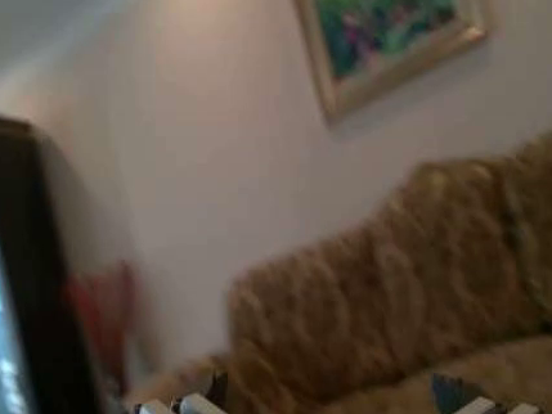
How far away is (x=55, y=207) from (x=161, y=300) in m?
0.919

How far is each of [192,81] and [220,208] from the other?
55.7 cm

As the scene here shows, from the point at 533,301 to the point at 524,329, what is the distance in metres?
0.083

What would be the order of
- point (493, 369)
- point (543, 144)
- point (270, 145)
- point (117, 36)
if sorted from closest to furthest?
point (493, 369), point (543, 144), point (270, 145), point (117, 36)

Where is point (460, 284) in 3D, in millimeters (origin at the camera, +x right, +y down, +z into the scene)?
(701, 221, 1536)

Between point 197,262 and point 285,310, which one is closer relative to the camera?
point 285,310

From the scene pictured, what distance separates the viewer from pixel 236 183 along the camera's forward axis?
227.3 centimetres

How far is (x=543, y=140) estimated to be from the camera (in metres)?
1.510

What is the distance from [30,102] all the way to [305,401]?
2426 millimetres

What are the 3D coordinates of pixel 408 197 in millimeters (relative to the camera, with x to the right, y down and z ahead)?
(555, -30, 1721)

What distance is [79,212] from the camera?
2705mm

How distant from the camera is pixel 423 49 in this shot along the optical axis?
6.330ft

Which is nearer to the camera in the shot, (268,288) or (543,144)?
(543,144)

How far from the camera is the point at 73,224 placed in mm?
2723

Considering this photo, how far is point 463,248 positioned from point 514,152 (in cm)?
34.4

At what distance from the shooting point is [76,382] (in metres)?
2.539

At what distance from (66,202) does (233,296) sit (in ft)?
4.700

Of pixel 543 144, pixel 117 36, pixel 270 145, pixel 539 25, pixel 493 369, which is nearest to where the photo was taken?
pixel 493 369

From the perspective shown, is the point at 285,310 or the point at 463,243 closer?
the point at 463,243

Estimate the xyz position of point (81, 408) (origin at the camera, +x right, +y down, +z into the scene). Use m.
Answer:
(-1.156, 0.904, 2.514)

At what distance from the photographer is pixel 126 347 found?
7.966 ft

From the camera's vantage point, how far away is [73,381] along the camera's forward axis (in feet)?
8.288

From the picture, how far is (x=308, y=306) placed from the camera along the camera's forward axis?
70.01 inches
